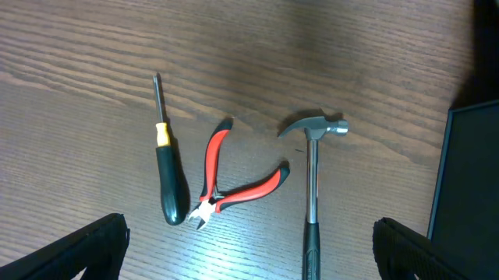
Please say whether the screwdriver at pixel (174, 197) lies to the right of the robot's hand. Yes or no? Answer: No.
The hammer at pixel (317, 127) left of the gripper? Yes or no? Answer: No.
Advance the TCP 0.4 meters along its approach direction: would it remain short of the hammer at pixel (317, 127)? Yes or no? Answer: No.
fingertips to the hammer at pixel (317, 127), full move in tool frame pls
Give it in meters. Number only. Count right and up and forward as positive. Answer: [0.064, -0.024, 0.154]
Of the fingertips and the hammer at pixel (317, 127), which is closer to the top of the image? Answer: The hammer at pixel (317, 127).
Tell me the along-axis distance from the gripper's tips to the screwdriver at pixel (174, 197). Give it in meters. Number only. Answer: 0.119
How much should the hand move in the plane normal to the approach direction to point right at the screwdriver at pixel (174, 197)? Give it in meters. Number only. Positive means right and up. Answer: [-0.072, -0.081]
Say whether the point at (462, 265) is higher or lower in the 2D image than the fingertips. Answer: Lower.
